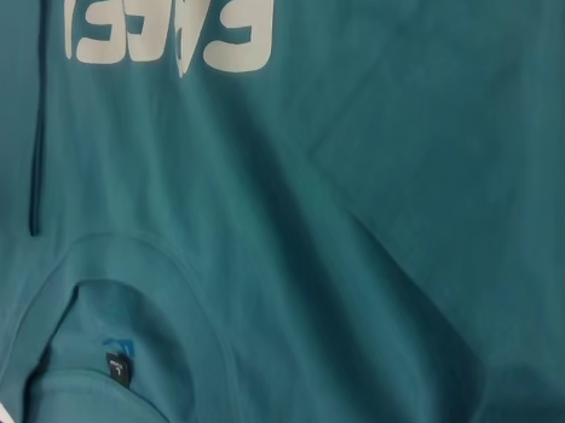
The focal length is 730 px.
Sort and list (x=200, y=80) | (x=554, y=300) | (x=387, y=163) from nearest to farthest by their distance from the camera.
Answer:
(x=554, y=300)
(x=387, y=163)
(x=200, y=80)

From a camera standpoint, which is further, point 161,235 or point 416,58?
point 161,235

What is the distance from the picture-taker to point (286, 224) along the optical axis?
27.7 cm

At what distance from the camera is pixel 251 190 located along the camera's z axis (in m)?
0.288

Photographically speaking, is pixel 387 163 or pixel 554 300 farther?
pixel 387 163

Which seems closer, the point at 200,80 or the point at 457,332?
the point at 457,332

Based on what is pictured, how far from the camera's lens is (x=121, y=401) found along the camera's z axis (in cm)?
34.7

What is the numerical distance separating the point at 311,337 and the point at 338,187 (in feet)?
0.180

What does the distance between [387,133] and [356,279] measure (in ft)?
0.171

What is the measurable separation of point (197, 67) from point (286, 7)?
51 millimetres

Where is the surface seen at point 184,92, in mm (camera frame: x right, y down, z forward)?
(-43, -53, 323)

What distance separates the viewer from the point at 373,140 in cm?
25.4

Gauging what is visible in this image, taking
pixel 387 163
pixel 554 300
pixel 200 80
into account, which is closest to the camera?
pixel 554 300

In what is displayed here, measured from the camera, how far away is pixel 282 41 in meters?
0.286

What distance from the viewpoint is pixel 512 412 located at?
0.215m

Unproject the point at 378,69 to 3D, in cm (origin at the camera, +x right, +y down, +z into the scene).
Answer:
(3.3, -5.0, 25.4)

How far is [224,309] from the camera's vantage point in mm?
301

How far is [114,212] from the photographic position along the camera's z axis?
35.8 cm

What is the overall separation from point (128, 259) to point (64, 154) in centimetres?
8.2

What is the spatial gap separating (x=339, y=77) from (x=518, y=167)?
0.078 m

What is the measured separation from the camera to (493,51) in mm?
224

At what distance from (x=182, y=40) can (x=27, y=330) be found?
0.189m

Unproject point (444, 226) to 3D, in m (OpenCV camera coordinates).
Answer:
(0.052, 0.005, 0.234)
